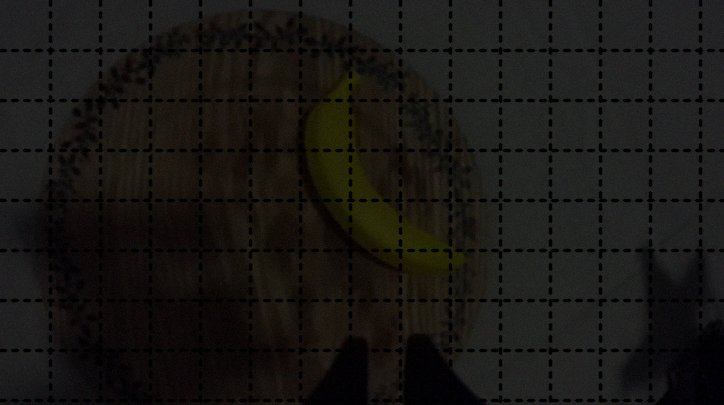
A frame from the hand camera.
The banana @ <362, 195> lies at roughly 0.312 meters from the camera.
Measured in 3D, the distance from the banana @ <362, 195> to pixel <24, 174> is 0.254 meters.
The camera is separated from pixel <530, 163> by 0.372 meters.
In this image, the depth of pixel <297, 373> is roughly 0.321 meters.
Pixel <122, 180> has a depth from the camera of 0.310 meters.
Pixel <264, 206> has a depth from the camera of 0.328 meters.
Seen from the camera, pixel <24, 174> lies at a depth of 0.295 meters.
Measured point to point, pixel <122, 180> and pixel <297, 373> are 0.184 meters apart.
